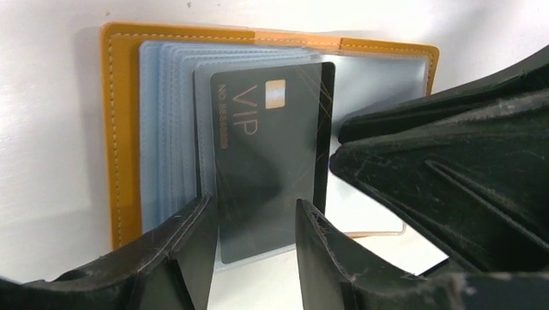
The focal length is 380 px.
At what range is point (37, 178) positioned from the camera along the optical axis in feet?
0.414

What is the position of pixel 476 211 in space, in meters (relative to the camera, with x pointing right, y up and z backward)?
(0.075, -0.021, -0.139)

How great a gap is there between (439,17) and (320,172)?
0.365 feet

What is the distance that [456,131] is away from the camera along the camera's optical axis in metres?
0.133

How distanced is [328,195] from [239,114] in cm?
7.7

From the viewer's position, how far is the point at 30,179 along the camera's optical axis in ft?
0.410

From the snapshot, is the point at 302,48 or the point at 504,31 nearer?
the point at 302,48

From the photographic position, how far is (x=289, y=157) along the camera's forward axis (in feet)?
0.540

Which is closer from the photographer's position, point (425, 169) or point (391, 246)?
point (425, 169)

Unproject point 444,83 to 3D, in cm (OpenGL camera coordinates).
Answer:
(10.2, 4.3, -22.8)

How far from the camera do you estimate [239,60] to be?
0.141m

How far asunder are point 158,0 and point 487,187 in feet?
0.437

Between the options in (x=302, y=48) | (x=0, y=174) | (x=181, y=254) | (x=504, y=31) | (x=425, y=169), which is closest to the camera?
(x=181, y=254)

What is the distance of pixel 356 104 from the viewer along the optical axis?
0.602 feet

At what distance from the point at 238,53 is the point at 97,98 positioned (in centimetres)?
5.3

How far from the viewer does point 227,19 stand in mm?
144

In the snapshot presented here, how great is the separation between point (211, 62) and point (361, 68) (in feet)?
0.263

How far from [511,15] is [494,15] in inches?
0.78

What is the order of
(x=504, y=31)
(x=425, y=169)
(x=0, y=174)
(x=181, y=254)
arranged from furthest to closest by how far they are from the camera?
(x=504, y=31)
(x=425, y=169)
(x=0, y=174)
(x=181, y=254)

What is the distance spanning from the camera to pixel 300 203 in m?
0.138

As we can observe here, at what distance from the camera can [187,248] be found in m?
0.096

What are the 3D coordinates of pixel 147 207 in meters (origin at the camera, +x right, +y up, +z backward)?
(-0.049, -0.020, -0.142)

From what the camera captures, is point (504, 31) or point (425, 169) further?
point (504, 31)
